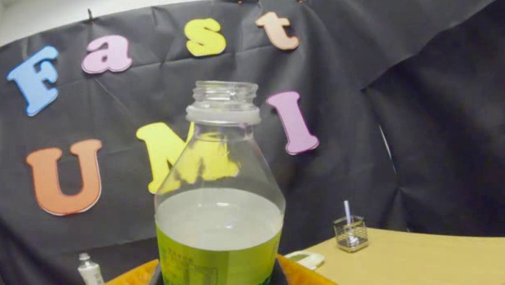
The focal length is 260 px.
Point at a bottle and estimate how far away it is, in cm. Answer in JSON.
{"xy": [220, 205], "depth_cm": 10.7}
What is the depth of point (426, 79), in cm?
78.6
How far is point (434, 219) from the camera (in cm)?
83.0
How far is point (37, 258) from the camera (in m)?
0.70
